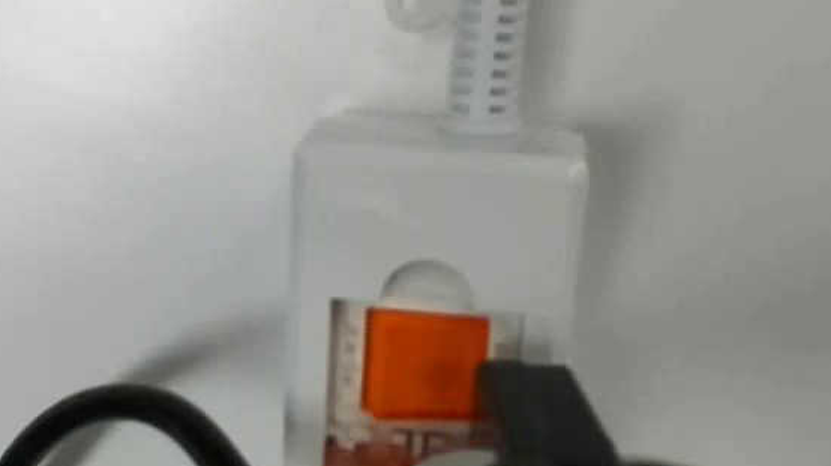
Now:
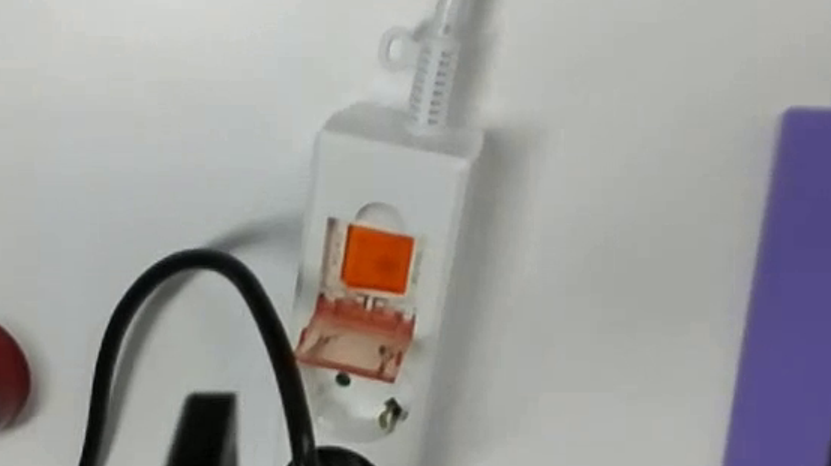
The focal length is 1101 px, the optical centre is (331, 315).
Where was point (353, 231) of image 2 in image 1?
[377, 320]
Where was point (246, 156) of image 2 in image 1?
[171, 222]
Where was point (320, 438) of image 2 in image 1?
out of view
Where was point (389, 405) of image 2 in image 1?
out of view
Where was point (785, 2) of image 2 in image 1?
out of view
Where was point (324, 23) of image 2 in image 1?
out of view
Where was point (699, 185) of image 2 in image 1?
out of view
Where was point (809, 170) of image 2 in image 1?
out of view
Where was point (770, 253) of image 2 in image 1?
out of view
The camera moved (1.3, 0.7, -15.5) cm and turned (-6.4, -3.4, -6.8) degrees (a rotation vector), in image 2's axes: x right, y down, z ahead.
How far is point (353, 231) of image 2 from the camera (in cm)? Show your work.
Match in image 1: (377, 320)
Lens distortion: small
Corrected for the turn = (377, 320) rotated by (6.4, 3.4, 6.8) degrees = (449, 206)
Shift in x = 449 - 353 = 96 px
Pixels from centre = 449 - 331 = 118 px
Depth = (focal length * move right - pixels from centre * move ahead) / shift = (1101 * 1.3 - 118 * (-15.5)) / 96 = (1431.3 - (-1829)) / 96 = 3260.3 / 96 = 34.0 cm
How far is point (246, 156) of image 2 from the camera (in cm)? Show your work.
Match in image 1: (171, 222)
Lens distortion: small
Corrected for the turn = (171, 222) rotated by (6.4, 3.4, 6.8) degrees = (255, 83)
Shift in y = 83 - 156 = -73 px
Pixels from centre = 83 - 315 = -232 px
Depth = (focal length * move down - pixels from centre * move ahead) / shift = (1101 * 0.7 - (-232) * (-15.5)) / (-73) = (770.7 - 3596) / (-73) = -2825.3 / (-73) = 38.7 cm
